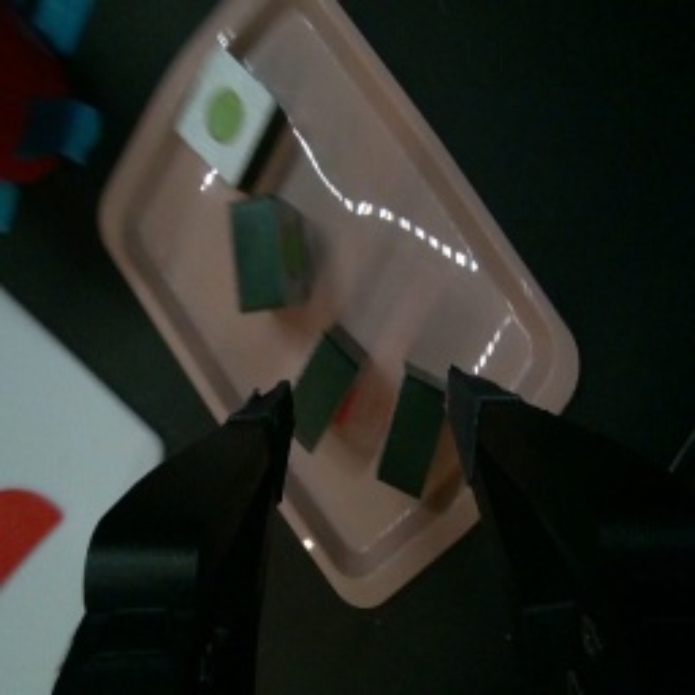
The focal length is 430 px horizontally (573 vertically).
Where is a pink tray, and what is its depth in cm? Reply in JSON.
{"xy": [414, 264], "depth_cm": 20.7}
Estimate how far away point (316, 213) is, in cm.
21.1
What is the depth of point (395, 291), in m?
0.208
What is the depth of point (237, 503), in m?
0.092
